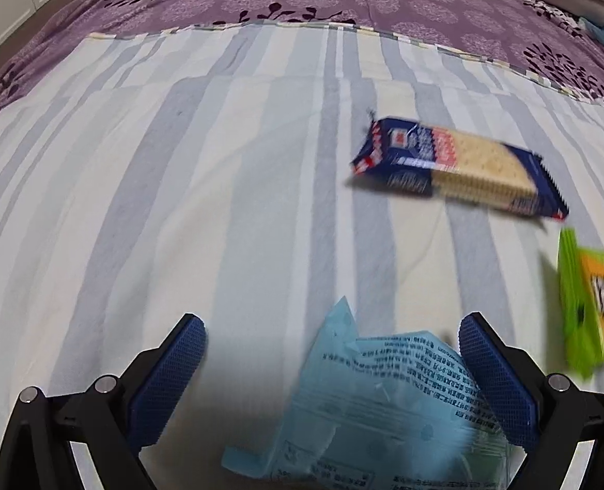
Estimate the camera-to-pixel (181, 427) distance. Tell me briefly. Its depth is about 10.3 centimeters.
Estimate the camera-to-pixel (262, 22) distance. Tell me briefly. Its depth is about 35.9 centimeters.
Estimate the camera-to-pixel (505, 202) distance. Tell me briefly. Its depth is about 14.3 centimeters.
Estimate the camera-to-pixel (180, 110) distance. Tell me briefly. Its depth is about 20.4 centimeters.
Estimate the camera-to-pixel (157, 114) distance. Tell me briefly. Its depth is about 20.2 centimeters.
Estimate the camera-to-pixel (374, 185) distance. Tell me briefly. Its depth is about 16.3 centimeters.
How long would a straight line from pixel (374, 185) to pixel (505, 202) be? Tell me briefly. Straight line: 7.3 centimeters.
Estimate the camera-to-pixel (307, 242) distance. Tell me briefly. 14.5 centimeters.
